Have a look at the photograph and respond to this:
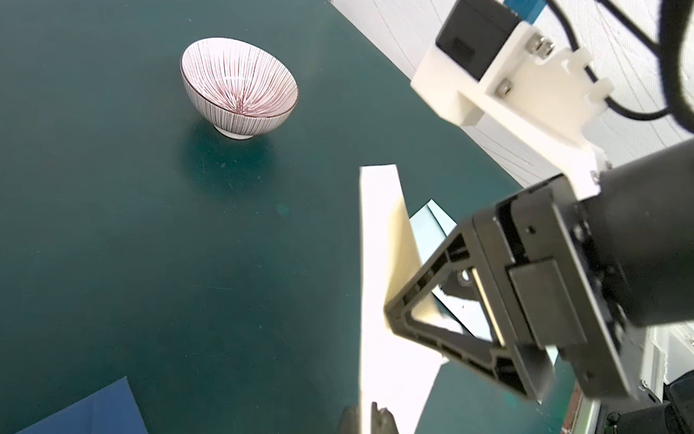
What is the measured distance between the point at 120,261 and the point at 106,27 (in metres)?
0.287

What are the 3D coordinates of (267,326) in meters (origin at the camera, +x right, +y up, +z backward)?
(-0.063, -0.083, -0.286)

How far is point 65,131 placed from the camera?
0.323 metres

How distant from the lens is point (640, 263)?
0.344 ft

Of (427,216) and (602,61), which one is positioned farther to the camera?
(602,61)

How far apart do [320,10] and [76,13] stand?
1.211 feet

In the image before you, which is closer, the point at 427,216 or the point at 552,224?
the point at 552,224

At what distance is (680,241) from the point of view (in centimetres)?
9.7

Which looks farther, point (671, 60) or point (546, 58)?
point (546, 58)

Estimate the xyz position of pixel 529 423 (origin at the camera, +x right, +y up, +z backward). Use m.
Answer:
(0.175, -0.184, -0.321)

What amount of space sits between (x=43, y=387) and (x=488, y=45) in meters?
0.292

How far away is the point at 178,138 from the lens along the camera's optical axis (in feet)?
1.194

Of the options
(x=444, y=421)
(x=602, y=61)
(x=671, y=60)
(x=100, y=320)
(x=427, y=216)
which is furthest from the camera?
(x=602, y=61)

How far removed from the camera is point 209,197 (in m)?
0.337

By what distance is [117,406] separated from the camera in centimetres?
22.4

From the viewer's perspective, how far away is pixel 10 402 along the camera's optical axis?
0.210 metres

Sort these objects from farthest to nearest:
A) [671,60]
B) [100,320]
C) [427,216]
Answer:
[427,216]
[100,320]
[671,60]

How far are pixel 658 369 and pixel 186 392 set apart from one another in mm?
552

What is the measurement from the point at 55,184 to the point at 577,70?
1.158 feet

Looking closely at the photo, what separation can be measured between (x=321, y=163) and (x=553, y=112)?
30.9 centimetres

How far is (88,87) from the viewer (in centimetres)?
36.0

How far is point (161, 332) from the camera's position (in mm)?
258

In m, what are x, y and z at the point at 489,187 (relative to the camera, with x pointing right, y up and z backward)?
(0.219, 0.041, -0.527)
